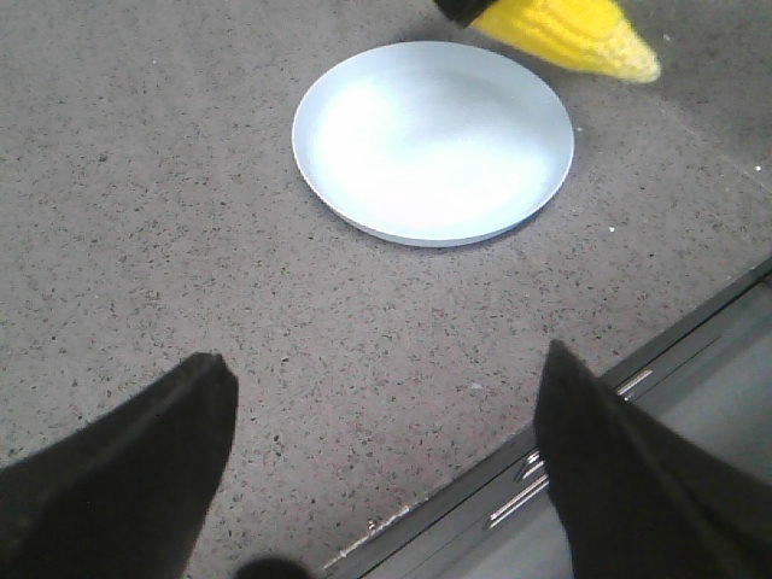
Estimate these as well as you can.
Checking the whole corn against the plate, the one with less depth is the whole corn.
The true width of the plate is 18 cm.
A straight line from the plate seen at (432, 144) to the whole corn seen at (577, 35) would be 12 cm long.
